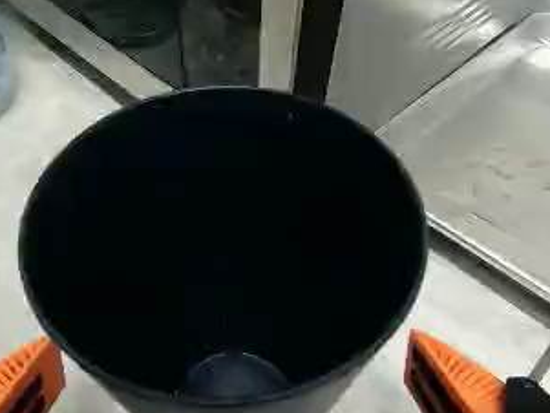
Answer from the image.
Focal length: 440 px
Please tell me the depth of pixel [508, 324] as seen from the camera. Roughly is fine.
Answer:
I'd estimate 269 mm.
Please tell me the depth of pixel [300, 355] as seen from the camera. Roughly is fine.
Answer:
I'd estimate 202 mm.
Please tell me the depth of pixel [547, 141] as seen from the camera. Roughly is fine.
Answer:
I'd estimate 381 mm.
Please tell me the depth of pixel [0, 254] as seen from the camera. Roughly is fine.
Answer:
I'd estimate 279 mm.
